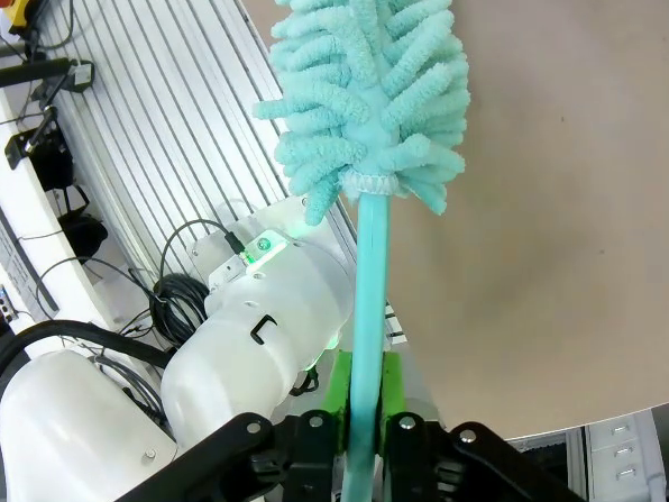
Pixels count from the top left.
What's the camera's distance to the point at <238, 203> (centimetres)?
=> 49.3 cm.
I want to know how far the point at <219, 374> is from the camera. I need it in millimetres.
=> 329 mm.
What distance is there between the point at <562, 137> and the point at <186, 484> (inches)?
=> 10.9 in.
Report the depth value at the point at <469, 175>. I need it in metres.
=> 0.279 m.
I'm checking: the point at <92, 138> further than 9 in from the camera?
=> Yes.
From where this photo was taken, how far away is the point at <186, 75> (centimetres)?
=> 43.6 cm.
